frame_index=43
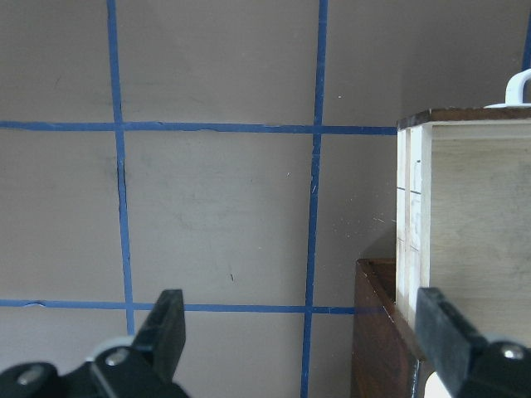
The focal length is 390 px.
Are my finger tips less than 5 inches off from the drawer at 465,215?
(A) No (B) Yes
A
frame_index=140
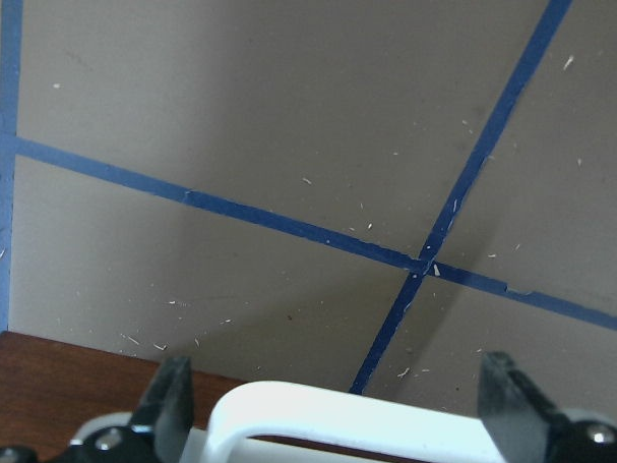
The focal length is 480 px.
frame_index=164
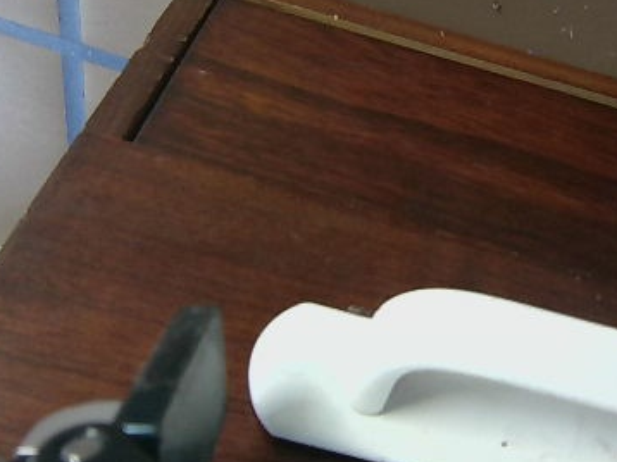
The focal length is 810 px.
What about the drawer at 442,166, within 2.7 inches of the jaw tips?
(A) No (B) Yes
A
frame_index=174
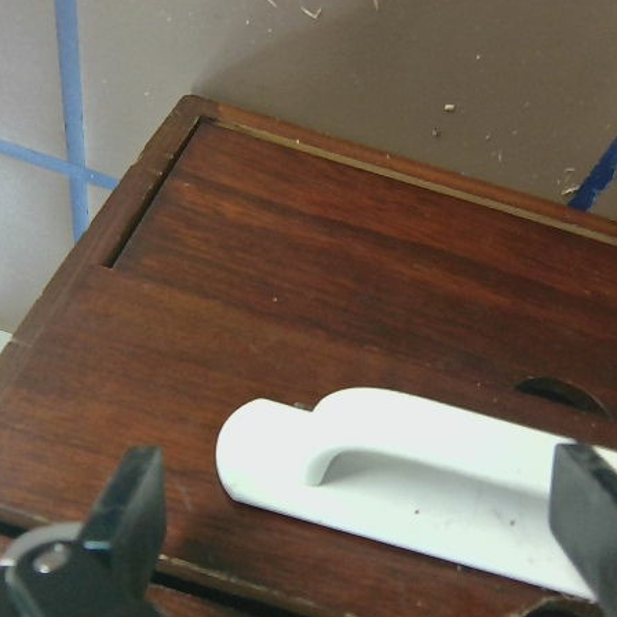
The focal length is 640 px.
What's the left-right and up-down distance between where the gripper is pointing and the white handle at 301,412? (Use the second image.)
0.4 inches left and 0.6 inches down
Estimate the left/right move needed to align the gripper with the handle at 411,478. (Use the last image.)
0.5 inches right
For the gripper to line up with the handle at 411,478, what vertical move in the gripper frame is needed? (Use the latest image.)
0.3 inches down
